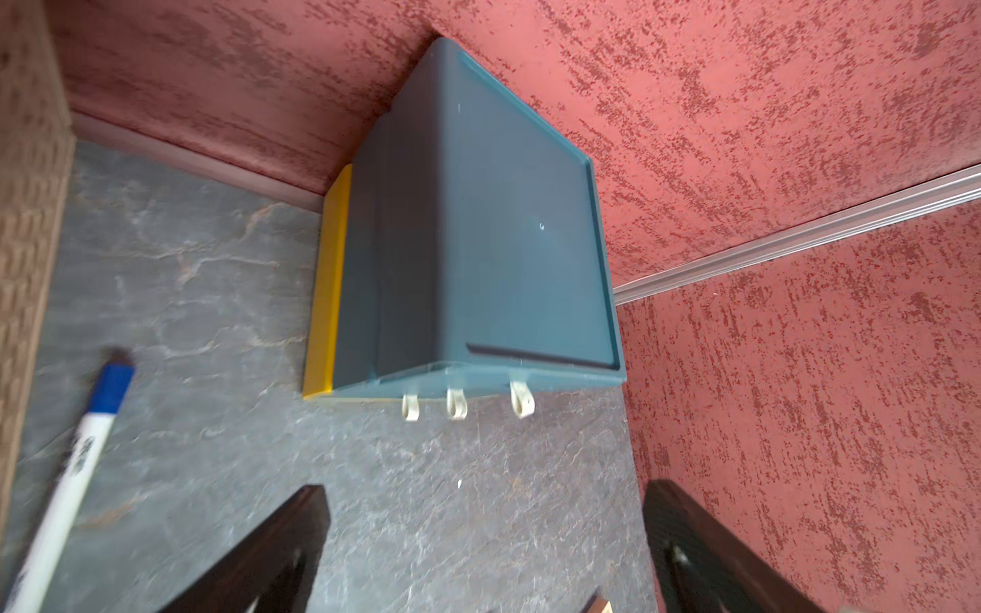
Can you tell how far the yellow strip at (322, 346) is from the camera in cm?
Close to 29.0 cm.
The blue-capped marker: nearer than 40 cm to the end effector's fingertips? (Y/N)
Y
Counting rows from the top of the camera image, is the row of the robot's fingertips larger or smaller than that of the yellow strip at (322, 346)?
The row number is larger for the robot's fingertips.
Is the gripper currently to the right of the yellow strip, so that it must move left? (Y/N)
Y
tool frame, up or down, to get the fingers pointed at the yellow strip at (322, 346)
The gripper should go down.
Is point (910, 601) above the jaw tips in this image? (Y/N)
N.
